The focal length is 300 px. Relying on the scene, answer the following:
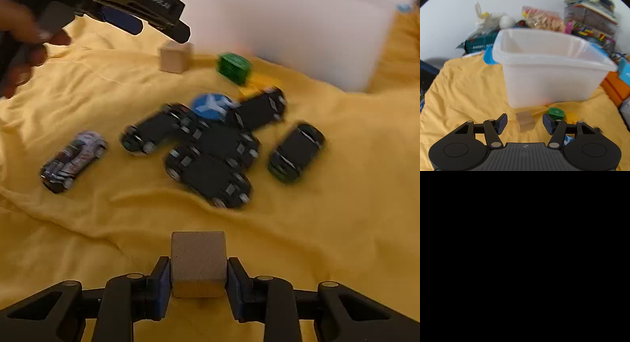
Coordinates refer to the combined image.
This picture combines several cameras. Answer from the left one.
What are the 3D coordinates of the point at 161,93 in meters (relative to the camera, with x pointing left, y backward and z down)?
(0.048, -0.289, -0.079)

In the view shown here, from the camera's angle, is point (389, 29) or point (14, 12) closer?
point (14, 12)

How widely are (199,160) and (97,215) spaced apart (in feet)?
0.270

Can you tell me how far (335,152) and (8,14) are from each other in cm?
25.7

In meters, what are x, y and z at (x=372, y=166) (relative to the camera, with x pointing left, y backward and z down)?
(-0.133, -0.219, -0.006)

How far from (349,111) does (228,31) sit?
155 millimetres

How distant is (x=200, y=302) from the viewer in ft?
0.513

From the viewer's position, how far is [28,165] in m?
0.231

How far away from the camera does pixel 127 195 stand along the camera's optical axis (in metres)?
0.205

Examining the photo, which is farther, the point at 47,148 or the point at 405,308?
the point at 47,148

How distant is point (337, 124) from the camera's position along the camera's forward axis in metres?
0.252

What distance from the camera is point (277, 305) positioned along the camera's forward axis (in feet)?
0.256

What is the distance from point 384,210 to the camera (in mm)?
191

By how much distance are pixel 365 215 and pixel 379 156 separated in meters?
0.066

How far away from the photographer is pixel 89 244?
0.587ft

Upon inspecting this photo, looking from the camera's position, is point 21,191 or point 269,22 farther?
point 269,22

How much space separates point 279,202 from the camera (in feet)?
0.659
